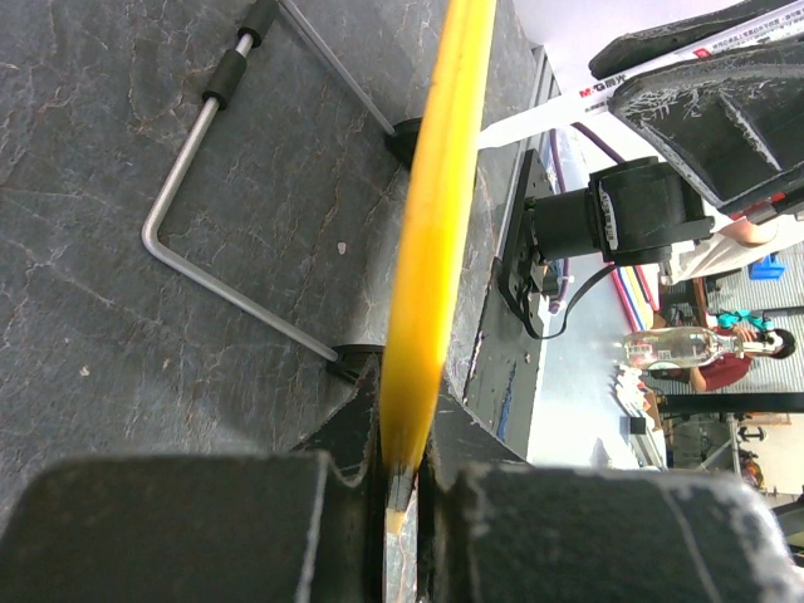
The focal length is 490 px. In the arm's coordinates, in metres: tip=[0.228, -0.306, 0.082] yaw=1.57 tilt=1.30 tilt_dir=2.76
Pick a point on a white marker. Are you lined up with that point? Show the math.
White marker: at (780, 24)
Going straight down, the gripper lands at: (237, 381)
Gap right in the image: about 0.048 m
Gap up in the image: about 0.100 m
Image right, in the arm's axes = (cos(yaw), sin(yaw)) = (cos(1.57), sin(1.57)) = (0.001, 1.000)
Image up, in the arm's axes = (-sin(yaw), cos(yaw)) = (-1.000, 0.001)
Move = gap right * image right + gap up * image up = 0.048 * (0.001, 1.000) + 0.100 * (-1.000, 0.001) = (-0.100, 0.048) m
Target = tip + move = (0.228, -0.306) + (-0.100, 0.048) = (0.128, -0.258) m
Length of the move = sqrt((-0.100)^2 + 0.048^2) = 0.111 m
Lined up (within 0.02 m)? 0.111 >= 0.02, so no
